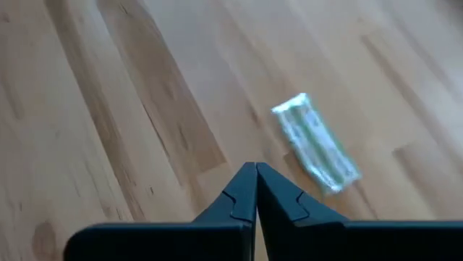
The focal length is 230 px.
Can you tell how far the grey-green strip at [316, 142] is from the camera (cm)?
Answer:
21.1 cm
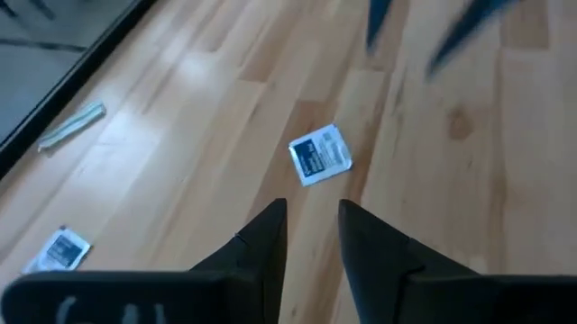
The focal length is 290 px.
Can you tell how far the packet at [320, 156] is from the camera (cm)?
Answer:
26.3 cm
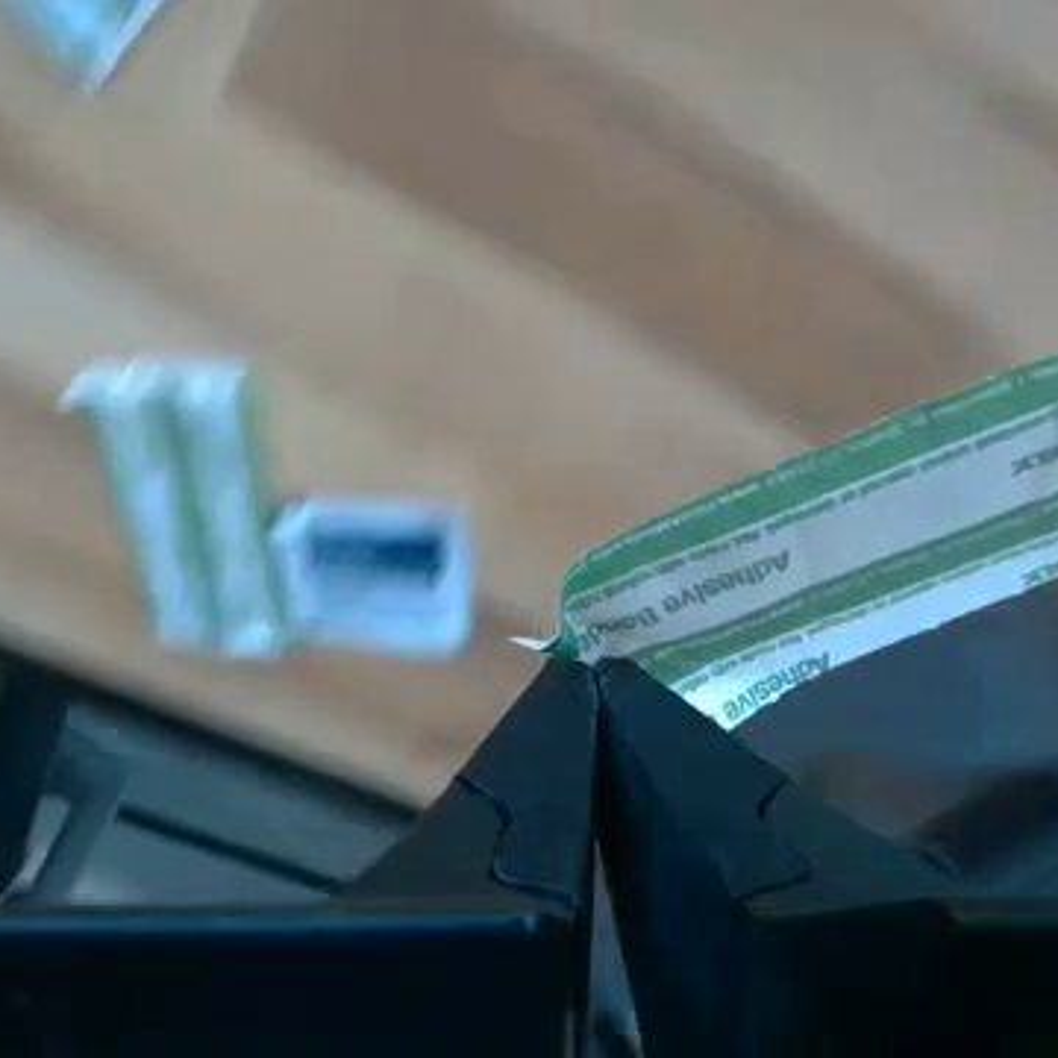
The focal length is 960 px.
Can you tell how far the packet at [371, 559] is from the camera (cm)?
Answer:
27.8 cm
